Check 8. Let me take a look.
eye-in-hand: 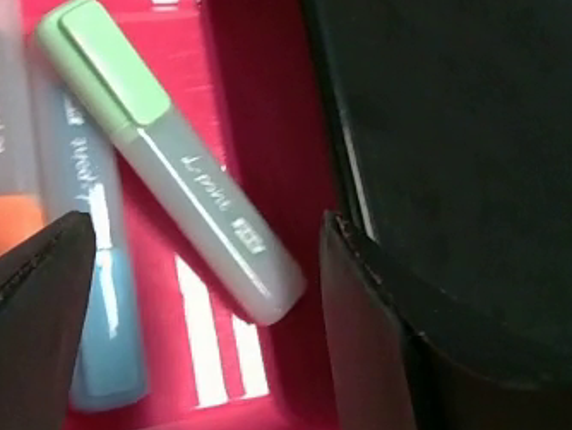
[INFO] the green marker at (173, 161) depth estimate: 200 mm
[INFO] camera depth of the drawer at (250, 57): 225 mm
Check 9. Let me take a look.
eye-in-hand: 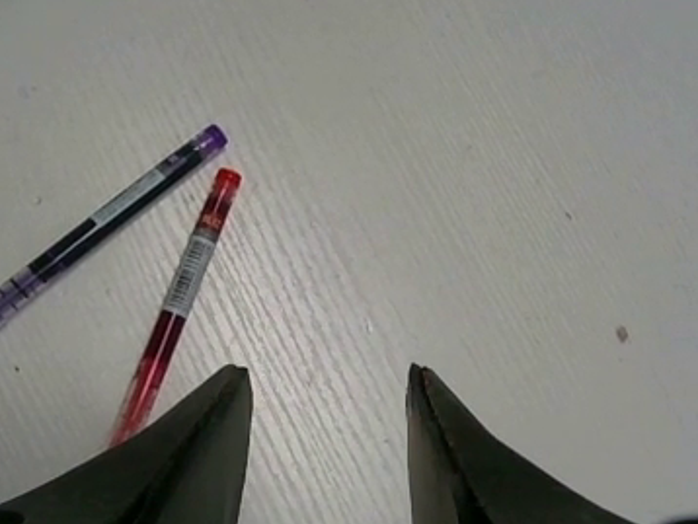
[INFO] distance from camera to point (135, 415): 261 mm
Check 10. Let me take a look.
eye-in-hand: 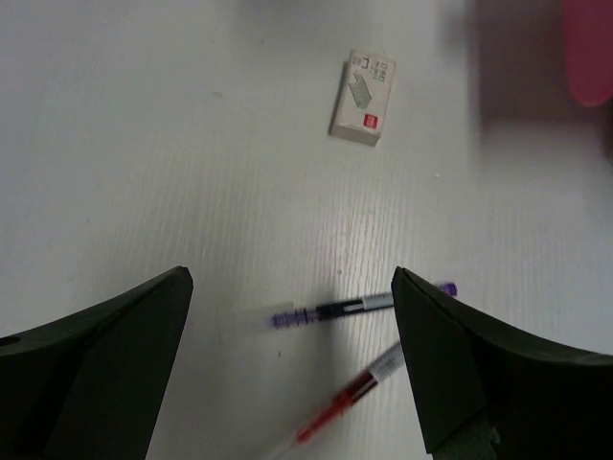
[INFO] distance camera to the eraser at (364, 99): 232 mm
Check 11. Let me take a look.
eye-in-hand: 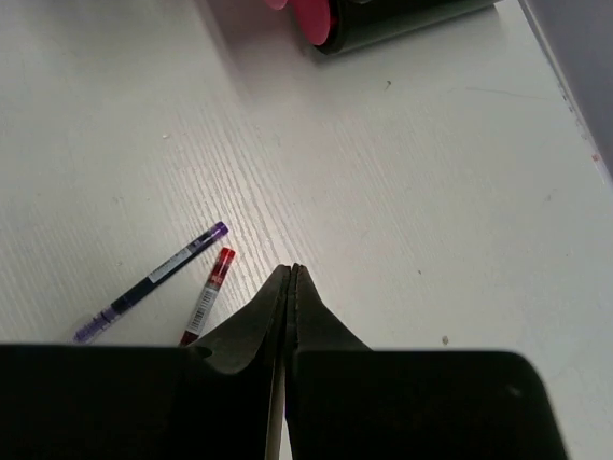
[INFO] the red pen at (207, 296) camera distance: 272 mm
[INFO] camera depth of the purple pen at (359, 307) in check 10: 223 mm
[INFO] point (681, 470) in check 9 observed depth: 316 mm
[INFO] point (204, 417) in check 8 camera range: 204 mm
